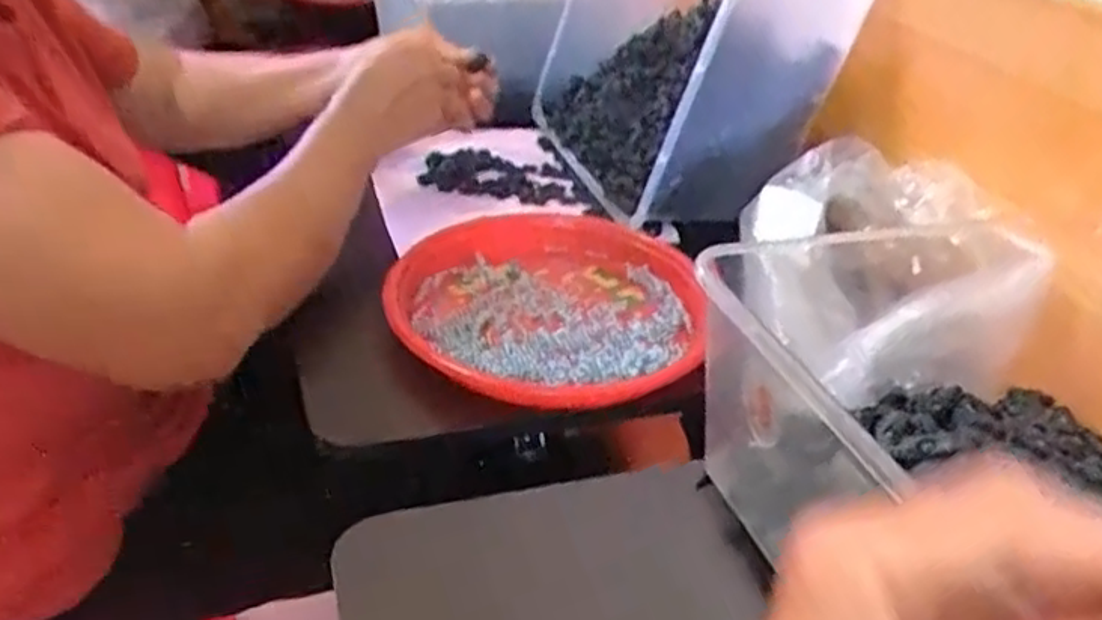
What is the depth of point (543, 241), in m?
0.674
